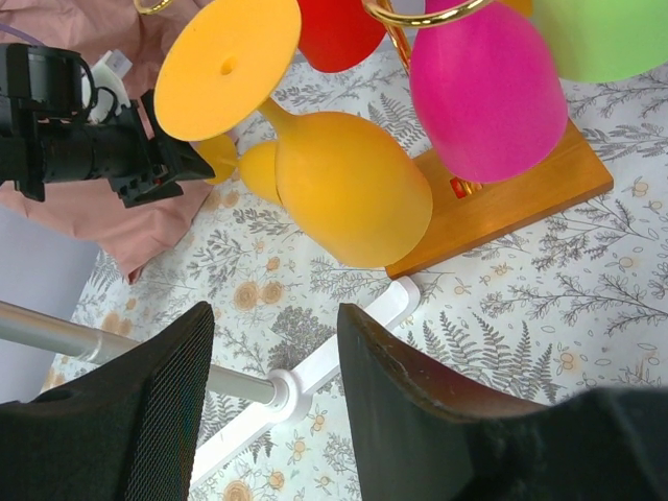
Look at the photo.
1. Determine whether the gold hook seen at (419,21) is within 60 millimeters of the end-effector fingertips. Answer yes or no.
no
